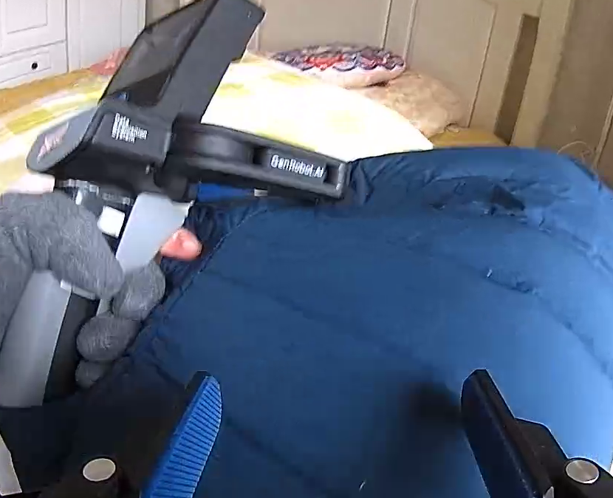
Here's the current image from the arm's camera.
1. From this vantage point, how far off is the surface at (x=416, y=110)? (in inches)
Approximately 41.0 in
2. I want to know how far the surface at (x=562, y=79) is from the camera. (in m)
Approximately 0.992 m
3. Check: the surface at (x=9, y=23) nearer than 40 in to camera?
No
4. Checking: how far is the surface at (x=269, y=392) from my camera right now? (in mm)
Approximately 136 mm
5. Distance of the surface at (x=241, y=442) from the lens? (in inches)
Approximately 4.8 in
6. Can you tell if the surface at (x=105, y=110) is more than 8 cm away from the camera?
Yes
